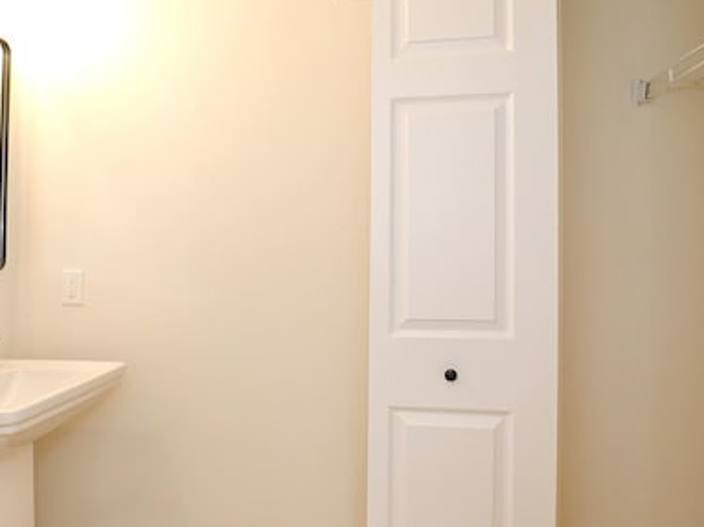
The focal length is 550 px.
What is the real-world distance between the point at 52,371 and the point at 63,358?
0.28m

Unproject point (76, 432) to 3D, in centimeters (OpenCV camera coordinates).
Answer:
(-104, 64, 199)

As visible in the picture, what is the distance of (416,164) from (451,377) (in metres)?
0.61

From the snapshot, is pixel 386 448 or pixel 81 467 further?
pixel 81 467

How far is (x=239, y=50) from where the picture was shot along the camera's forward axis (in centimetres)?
198

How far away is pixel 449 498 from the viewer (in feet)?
5.19

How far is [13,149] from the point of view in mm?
1984

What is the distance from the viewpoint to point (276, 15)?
1975 millimetres

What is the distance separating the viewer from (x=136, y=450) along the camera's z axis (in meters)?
1.99

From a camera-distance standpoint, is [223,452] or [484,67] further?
[223,452]

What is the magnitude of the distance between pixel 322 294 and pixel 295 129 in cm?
60

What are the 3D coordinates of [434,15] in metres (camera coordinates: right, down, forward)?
(0.23, -0.70, 1.61)

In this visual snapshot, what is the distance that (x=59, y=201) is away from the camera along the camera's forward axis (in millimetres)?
2010

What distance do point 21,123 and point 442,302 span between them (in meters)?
1.70

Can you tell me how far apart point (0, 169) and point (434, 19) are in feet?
5.08

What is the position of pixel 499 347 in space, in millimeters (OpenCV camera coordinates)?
(396, 233, 1573)

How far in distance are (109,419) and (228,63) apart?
139cm

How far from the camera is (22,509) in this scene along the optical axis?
1.52 metres

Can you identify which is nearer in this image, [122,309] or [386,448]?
[386,448]

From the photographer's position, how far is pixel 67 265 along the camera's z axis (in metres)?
2.01

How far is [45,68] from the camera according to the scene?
2.02 m
